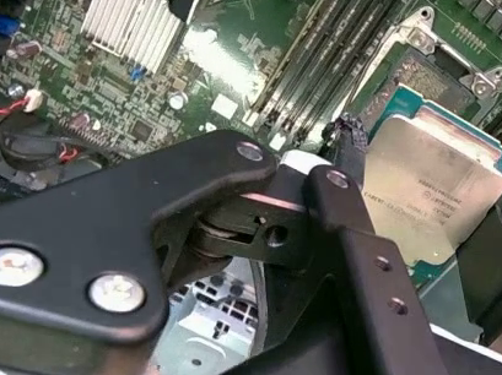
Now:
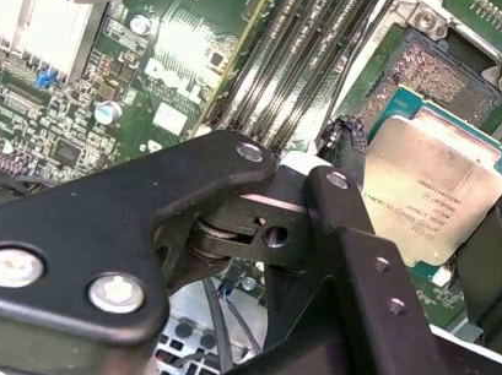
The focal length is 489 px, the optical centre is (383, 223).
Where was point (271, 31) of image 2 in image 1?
[306, 44]
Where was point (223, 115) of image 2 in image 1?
[267, 105]
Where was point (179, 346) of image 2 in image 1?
[213, 292]
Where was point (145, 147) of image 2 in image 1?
[203, 128]
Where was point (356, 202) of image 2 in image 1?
on the gripper
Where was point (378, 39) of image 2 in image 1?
[384, 52]
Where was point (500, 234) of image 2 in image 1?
on the gripper
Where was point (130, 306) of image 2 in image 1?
on the gripper
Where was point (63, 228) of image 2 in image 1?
on the gripper
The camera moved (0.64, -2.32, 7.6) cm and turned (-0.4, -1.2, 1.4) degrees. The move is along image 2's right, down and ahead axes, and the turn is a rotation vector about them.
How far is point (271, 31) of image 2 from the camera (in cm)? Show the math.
Same point in image 1: (306, 44)
Lens distortion: small
Corrected for the turn = (306, 44) rotated by (0.4, 1.2, -1.4) degrees = (312, 43)
Parallax in x = 312 - 271 = 41 px
Pixels from centre = 312 - 383 = -71 px
Depth = (focal length * move right - pixels from centre * move ahead) / parallax = (489 * 0.64 - (-71) * 7.6) / 41 = (312.96 - (-539.6)) / 41 = 852.56 / 41 = 20.8 cm
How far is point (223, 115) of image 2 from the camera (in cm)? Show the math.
Same point in image 1: (267, 105)
Lens distortion: small
Corrected for the turn = (267, 105) rotated by (0.4, 1.2, -1.4) degrees = (275, 105)
Parallax in x = 275 - 223 = 52 px
Pixels from centre = 275 - 383 = -108 px
Depth = (focal length * move right - pixels from centre * move ahead) / parallax = (489 * 0.64 - (-108) * 7.6) / 52 = (312.96 - (-820.8)) / 52 = 1133.76 / 52 = 21.8 cm
